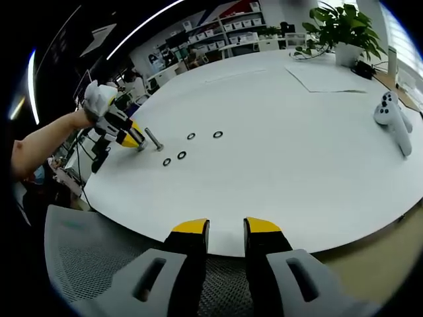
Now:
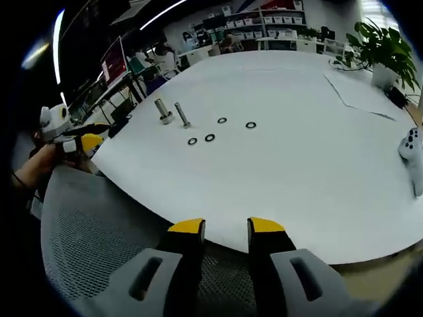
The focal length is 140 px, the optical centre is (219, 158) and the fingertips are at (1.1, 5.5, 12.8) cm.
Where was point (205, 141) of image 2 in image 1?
[178, 159]
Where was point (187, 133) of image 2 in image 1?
[161, 155]
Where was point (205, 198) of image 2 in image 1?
[189, 213]
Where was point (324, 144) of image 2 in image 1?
[294, 135]
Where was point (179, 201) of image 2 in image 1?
[167, 221]
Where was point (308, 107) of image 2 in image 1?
[273, 104]
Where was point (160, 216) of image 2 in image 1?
[154, 239]
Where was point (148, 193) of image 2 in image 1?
[138, 219]
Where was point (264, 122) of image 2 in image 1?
[231, 128]
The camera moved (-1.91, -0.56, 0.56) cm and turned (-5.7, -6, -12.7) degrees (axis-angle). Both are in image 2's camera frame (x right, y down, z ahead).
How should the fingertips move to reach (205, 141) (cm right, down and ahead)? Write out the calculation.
Match in image 1: (178, 159)
Lens distortion: small
Without the rotation = (178, 159) rotated by (5.7, 6, 12.7) degrees = (195, 138)
Shift in x = 195 − 205 = -10 px
Pixels from centre = 195 − 219 = -24 px
Depth = (focal length × move right − pixels from centre × move ahead) / shift = (140 × (-1.91) − (-24) × 0.56) / (-10) = (-267.4 − (-13.44)) / (-10) = -253.96 / (-10) = 25.4 cm
Right of the camera = (x − centre x) × depth / focal length = (205 − 219) × 25.4 / 140 = -2.5 cm
Down from the camera = (y − centre y) × depth / focal length = (141 − 158) × 25.4 / 140 = -3.1 cm
Offset = (right, down, depth) − fingertips = (-2.5, -3.1, 25.4) − (1.1, 5.5, 12.8) = (-3.6, -8.6, 12.6) cm
Would the fingertips close on that exact spot? no
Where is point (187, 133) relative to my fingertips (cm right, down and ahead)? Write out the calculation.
Match in image 1: (161, 155)
Lens distortion: small
Without the rotation = (161, 155) rotated by (5.7, 6, 12.7) degrees = (180, 131)
Shift in x = 180 − 187 = -7 px, too small to triangulate
Estimated depth ≈ 28.6 cm
Right of the camera ≈ -6.8 cm
Down from the camera ≈ -5.3 cm
Offset = (right, down, depth) − fingertips = (-6.8, -5.3, 28.6) − (1.1, 5.5, 12.8) = (-7.9, -10.8, 15.8) cm
Would the fingertips close on that exact spot? no
